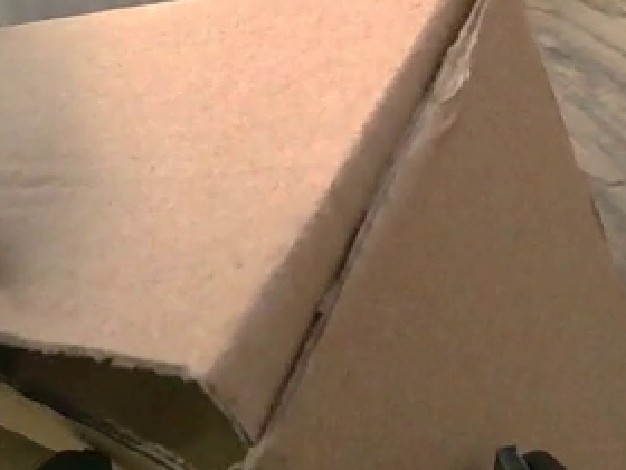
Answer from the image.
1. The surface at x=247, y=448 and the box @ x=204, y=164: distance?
0.029 m
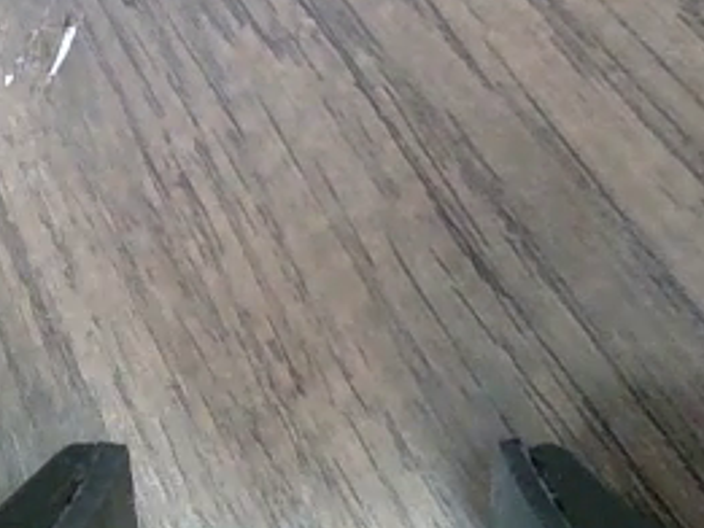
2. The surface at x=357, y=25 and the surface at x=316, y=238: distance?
0.026 m
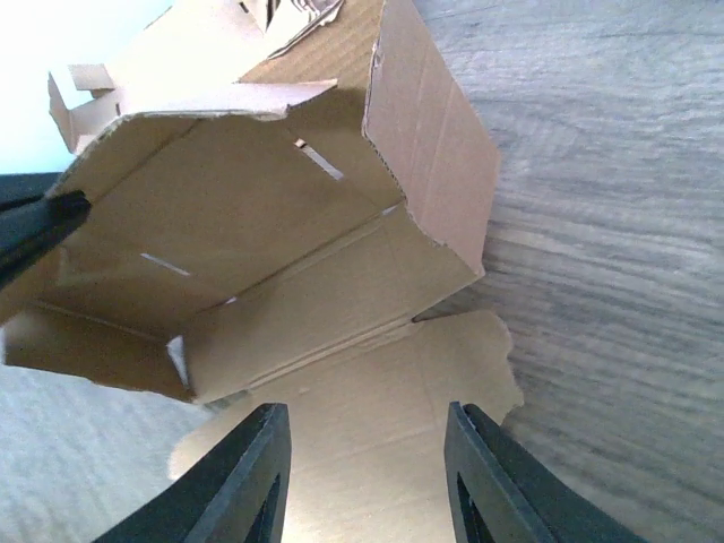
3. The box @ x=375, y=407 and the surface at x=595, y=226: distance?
0.124 m
